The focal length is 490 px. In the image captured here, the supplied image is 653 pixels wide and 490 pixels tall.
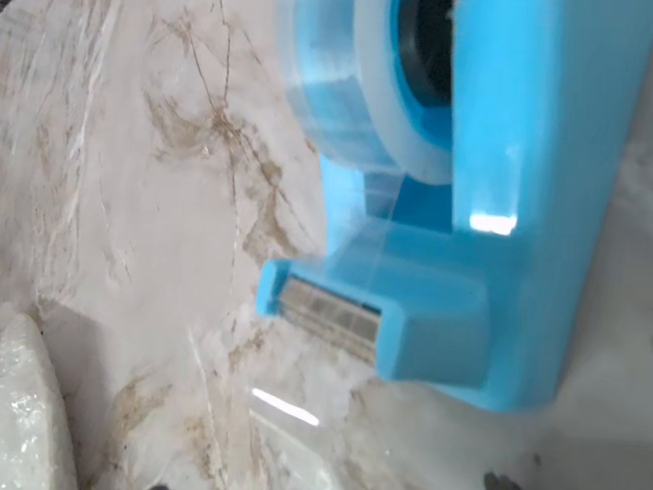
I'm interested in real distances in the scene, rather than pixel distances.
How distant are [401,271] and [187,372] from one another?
0.131 meters

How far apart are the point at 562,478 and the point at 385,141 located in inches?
2.64

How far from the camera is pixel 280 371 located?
154mm

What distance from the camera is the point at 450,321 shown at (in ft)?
0.251

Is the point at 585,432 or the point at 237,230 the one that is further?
the point at 237,230

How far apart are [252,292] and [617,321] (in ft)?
0.368

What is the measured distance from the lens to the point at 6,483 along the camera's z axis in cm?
21.9

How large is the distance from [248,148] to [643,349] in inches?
5.46

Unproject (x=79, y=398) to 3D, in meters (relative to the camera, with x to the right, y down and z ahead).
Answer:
(-0.133, 0.076, 0.270)

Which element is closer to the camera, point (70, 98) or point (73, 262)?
point (73, 262)

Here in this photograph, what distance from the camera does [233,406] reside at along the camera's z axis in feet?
0.553

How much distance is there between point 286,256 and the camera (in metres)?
0.159

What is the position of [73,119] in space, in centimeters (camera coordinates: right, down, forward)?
(-18.0, -8.4, 35.1)

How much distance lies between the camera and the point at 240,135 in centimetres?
18.9

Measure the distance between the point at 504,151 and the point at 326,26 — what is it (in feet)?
0.108

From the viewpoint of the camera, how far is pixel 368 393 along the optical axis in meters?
0.128

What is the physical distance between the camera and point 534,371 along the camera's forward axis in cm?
8.7

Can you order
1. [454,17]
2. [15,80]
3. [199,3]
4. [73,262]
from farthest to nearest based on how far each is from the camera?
[15,80] > [73,262] > [199,3] > [454,17]

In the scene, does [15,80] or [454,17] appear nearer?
[454,17]

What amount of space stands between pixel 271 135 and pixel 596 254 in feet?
0.374

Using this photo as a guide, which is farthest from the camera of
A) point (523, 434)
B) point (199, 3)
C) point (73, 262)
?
point (73, 262)

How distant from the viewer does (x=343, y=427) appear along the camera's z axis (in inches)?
5.21

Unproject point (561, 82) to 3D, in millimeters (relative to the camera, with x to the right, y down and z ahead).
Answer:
(34, -22, 70)
